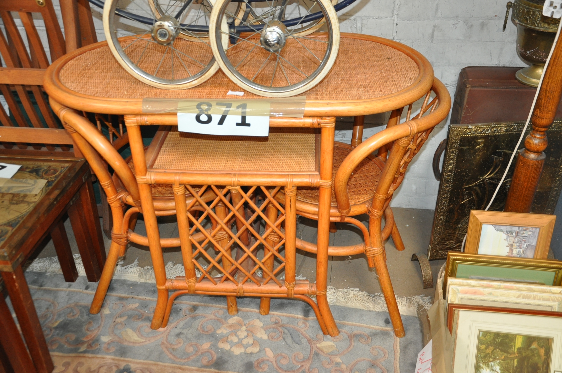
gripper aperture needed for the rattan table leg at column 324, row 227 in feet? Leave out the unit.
0.1

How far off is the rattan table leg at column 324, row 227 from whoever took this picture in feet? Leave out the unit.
7.0

